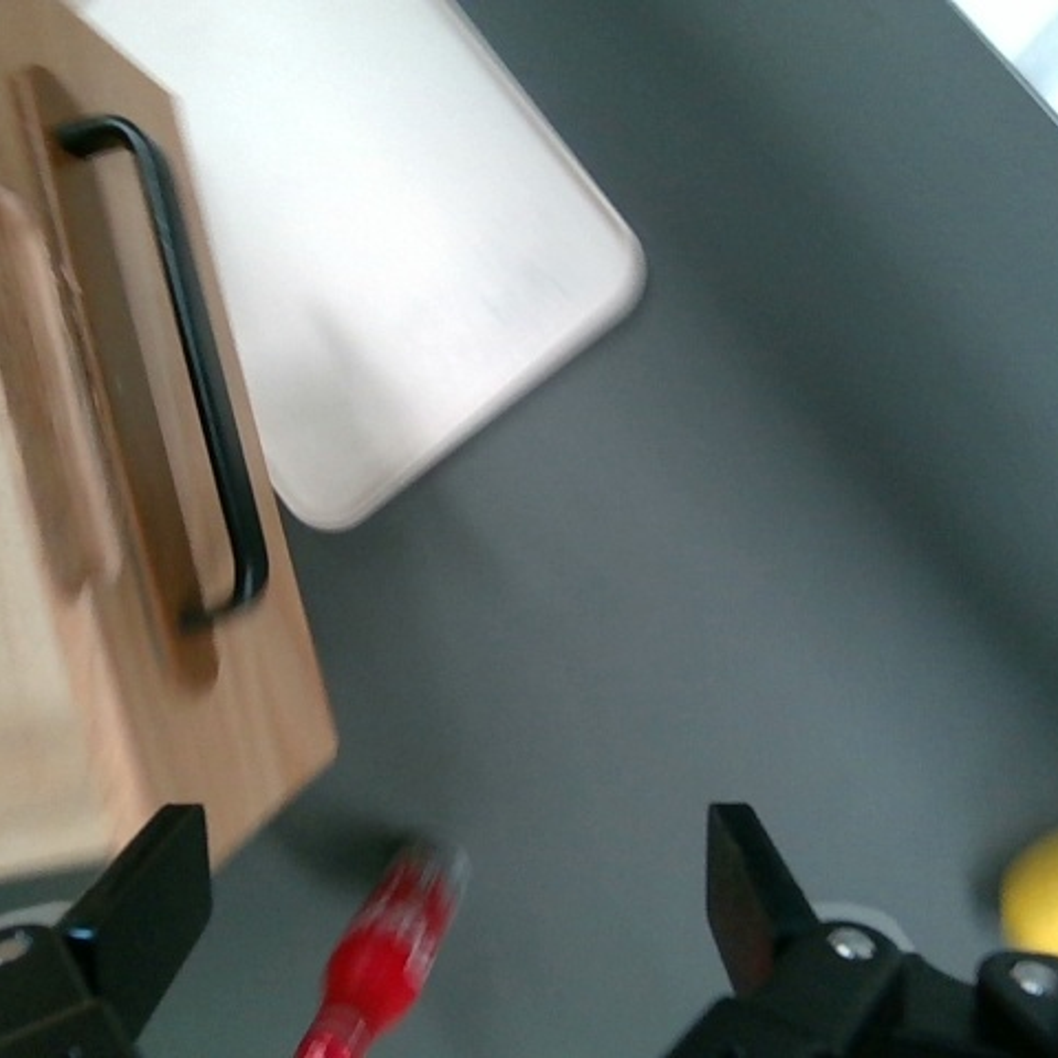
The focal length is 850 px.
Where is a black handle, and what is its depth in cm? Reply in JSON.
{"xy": [98, 133], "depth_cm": 25.1}
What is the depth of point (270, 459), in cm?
55.4
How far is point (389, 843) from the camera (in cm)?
56.4
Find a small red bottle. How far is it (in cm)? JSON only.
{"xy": [382, 959], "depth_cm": 43.6}
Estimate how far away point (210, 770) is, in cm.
25.7
